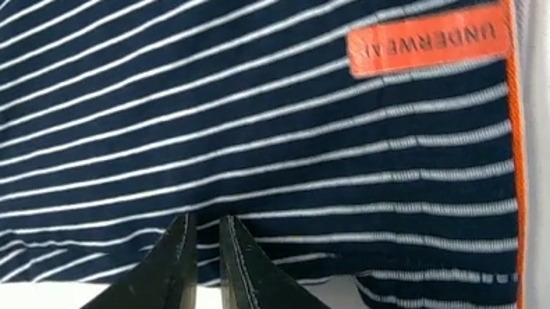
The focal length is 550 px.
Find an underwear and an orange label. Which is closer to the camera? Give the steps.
Underwear: at (144, 3), depth ~ 14.6 cm
Orange label: at (472, 32), depth ~ 10.4 cm
Depths: 10.4 < 14.6
Answer: orange label
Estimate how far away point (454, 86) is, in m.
0.108
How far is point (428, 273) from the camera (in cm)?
11.8
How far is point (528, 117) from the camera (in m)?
0.105
